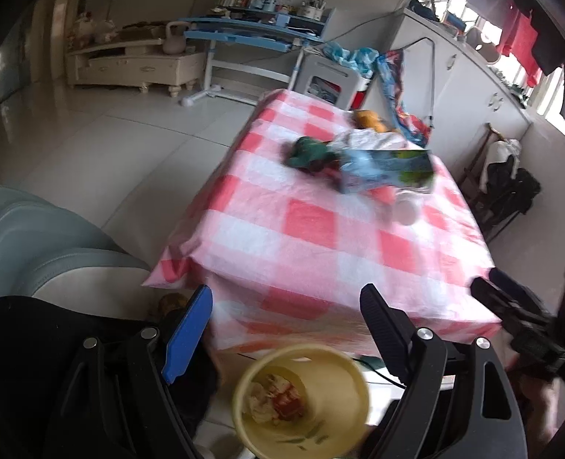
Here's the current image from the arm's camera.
Prompt: Based on this photo, what's the distance between the surface at <206, 201> and the surface at <433, 119> (inches)? Answer in JSON.
Response: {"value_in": 57.8}

Prompt: Checking: how far is the surface at <206, 201> from my camera right now (inches)? Answer in JSON.
Response: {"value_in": 8.3}

Prompt: Which has the lower depth value, the surface at <460, 164> or the surface at <119, 204>? Answer in JSON.
Response: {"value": "surface at <119, 204>"}

Prompt: closest to cam between the surface at <433, 119> and the surface at <462, 280>? Answer in JSON.
Response: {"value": "surface at <462, 280>"}

Prompt: How much is the distance from the surface at <330, 178> to the surface at <119, 204> (inches)? Answer in JSON.
Response: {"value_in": 29.2}

Prompt: Of the surface at <253, 244> and the surface at <330, 178>, which has the smaller depth? Answer in JSON.
Response: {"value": "surface at <253, 244>"}

Prompt: So how far is the surface at <253, 244> from the surface at <462, 280> (inches)? Answer in JSON.
Response: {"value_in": 11.5}

